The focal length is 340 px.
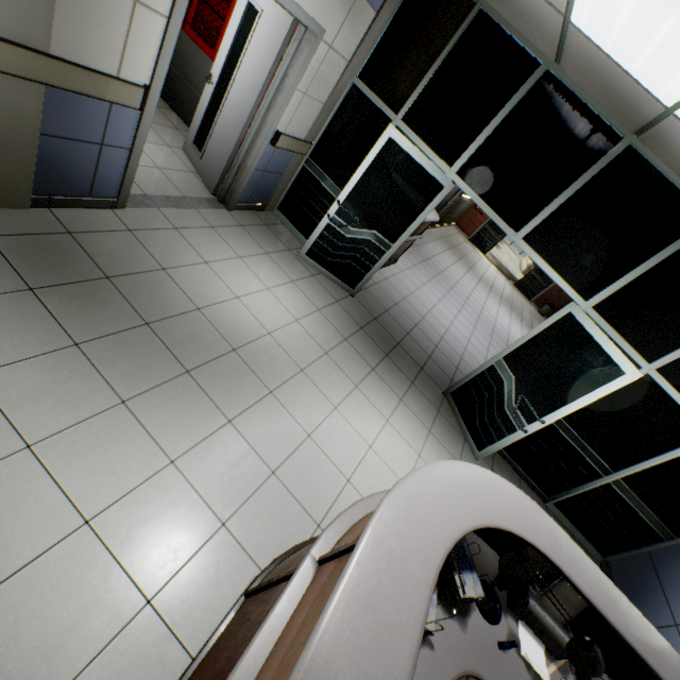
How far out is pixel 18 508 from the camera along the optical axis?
5.25 ft

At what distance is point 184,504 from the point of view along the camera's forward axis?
2.03 meters

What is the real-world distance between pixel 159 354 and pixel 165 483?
96 centimetres

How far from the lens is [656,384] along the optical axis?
147 inches

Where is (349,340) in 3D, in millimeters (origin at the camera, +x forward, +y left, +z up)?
(4258, -113, -7)

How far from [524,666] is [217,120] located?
559cm

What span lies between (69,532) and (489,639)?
220 centimetres

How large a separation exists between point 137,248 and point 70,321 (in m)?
1.05

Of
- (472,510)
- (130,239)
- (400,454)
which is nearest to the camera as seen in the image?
(472,510)

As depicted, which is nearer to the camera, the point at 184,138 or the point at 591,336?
the point at 591,336

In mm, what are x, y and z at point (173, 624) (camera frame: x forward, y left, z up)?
(1678, 821, -1402)

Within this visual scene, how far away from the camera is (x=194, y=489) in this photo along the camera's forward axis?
2.12m

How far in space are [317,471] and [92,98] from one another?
3.16 metres

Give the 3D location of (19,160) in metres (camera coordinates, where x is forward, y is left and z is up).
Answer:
(2.35, 2.22, 1.24)

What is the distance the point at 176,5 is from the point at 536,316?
15.2 m

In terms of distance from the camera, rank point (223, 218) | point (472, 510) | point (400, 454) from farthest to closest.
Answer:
point (223, 218)
point (400, 454)
point (472, 510)

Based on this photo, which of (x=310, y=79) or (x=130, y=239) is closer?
(x=130, y=239)

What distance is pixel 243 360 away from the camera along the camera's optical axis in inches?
118

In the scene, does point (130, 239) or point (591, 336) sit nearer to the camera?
point (130, 239)

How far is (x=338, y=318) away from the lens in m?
4.44

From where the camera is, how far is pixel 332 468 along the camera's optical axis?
9.39ft

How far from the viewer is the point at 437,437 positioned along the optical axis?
4.11m

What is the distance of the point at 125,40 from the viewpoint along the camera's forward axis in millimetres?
2275
